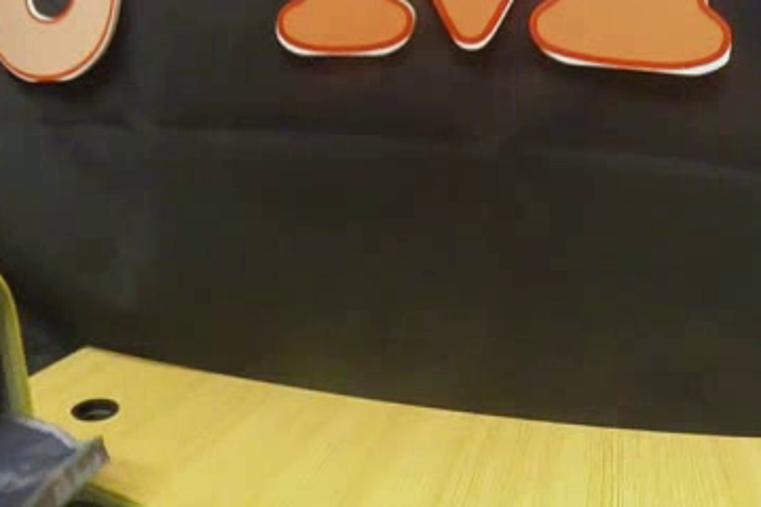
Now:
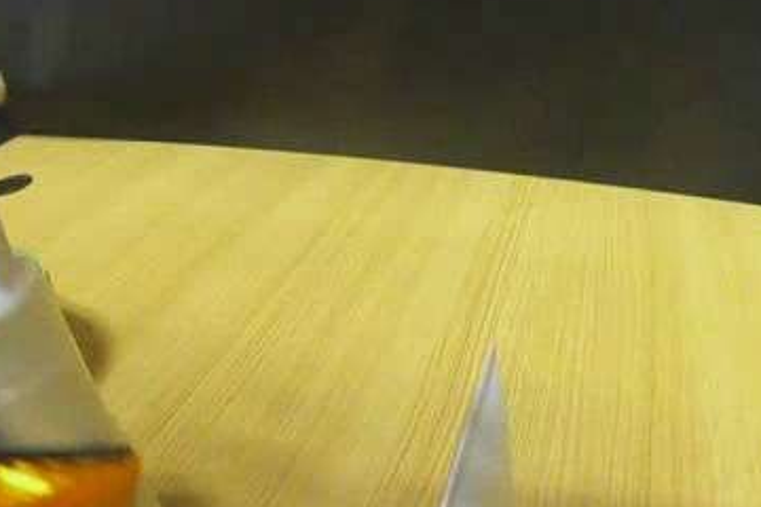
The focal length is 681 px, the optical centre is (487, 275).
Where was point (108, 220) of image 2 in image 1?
[215, 463]
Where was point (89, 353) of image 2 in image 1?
out of view
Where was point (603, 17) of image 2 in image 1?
[694, 291]
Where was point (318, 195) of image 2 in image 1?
[424, 449]
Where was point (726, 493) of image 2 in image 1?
out of view
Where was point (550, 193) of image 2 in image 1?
[636, 443]
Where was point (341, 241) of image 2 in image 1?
[460, 500]
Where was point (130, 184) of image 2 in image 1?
[227, 423]
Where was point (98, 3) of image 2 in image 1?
[193, 236]
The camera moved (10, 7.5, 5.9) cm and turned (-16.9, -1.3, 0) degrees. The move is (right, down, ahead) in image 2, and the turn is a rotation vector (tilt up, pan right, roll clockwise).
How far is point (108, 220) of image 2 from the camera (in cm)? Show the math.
Same point in image 1: (215, 463)
Lens distortion: too large to triangulate
Depth ≈ 52.3 cm
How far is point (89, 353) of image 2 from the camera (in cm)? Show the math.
Same point in image 1: out of view, so can't triangulate
Depth ≈ 38.2 cm
